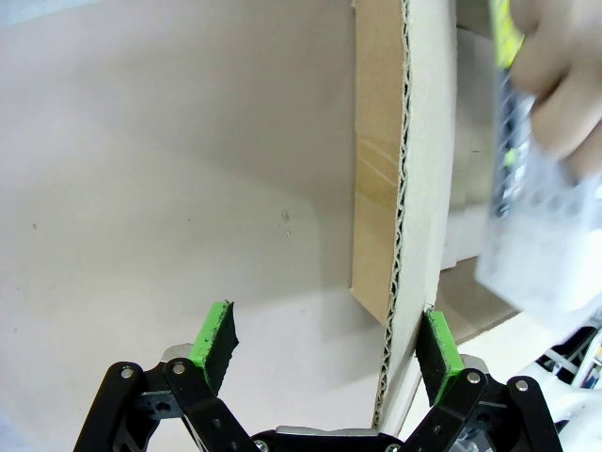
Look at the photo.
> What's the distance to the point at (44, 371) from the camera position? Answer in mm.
222
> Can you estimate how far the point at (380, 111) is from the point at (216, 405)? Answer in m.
0.208
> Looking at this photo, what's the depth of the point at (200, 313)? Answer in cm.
26.2
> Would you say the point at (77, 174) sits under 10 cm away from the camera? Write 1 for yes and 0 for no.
0
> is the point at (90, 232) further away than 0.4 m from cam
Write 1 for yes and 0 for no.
0
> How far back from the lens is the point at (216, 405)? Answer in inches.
3.2
